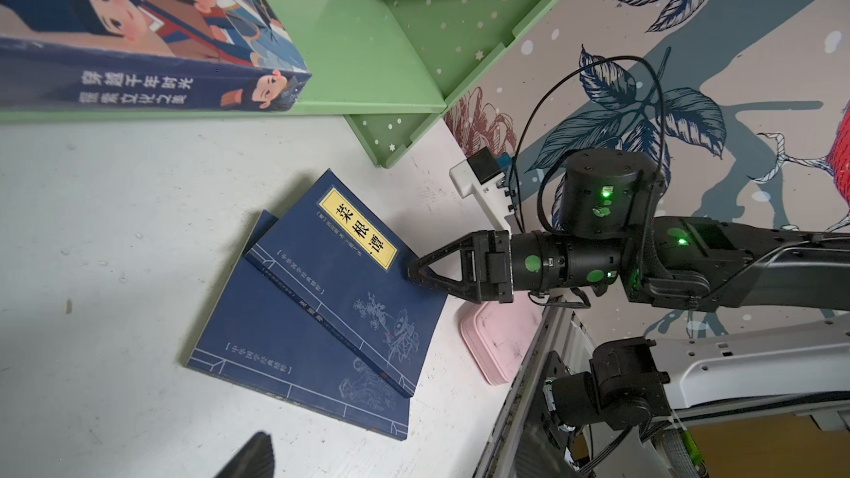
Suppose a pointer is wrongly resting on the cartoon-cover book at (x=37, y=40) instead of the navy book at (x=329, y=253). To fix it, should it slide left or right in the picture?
right
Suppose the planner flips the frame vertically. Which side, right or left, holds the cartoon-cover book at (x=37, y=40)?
left
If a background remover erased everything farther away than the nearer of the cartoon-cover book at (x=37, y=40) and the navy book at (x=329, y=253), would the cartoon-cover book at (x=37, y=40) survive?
yes
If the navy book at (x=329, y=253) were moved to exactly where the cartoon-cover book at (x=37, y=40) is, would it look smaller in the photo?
no
